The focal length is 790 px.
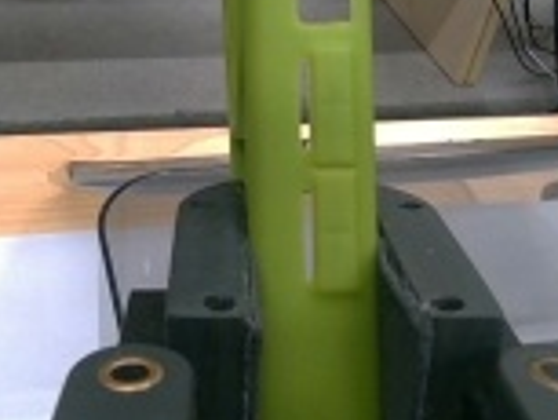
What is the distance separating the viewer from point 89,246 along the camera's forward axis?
0.319m

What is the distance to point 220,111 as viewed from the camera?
1529mm

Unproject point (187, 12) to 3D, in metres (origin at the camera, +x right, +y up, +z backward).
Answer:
(-0.214, 0.458, -1.819)

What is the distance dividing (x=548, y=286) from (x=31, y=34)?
4.997 ft

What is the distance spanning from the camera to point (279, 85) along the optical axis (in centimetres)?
7.3

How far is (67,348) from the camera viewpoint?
27.8 centimetres

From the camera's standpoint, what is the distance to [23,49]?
62.66 inches

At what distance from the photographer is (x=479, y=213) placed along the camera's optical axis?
0.263 meters

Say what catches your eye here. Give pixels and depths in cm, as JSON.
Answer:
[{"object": "case", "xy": [308, 206], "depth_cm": 7.3}]

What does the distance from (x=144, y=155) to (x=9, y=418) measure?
0.572 feet

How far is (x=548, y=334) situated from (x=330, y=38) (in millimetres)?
280

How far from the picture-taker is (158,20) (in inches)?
69.56

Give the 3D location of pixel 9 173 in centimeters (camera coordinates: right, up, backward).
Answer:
(-13.1, 1.8, -37.3)

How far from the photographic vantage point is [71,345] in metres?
0.279

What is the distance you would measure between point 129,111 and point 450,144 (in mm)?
1294
